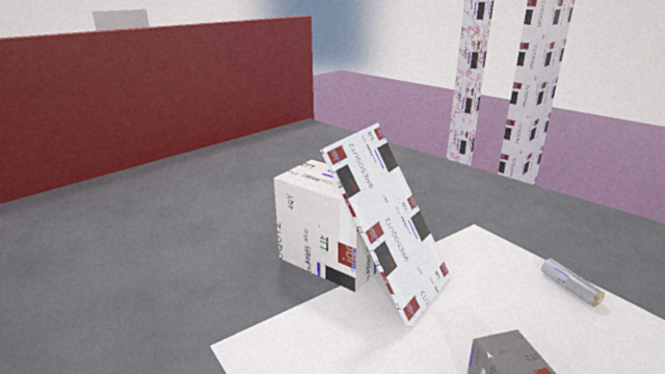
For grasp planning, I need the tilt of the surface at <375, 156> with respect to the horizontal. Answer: 57°
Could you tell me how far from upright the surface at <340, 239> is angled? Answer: 0°
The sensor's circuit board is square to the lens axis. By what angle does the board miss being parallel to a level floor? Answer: 65°
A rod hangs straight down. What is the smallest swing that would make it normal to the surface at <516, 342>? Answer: 0°
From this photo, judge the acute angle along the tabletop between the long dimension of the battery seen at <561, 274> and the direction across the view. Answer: 66°
